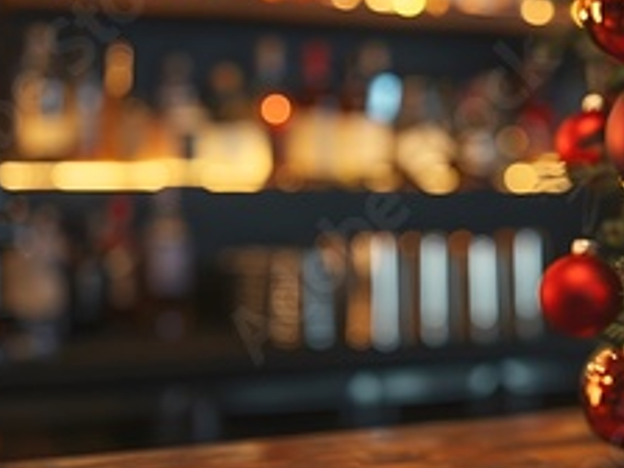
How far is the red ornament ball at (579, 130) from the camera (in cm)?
101.3
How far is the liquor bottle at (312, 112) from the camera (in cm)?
271.5
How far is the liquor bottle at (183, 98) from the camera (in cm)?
264.1
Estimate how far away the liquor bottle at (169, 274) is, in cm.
258.0
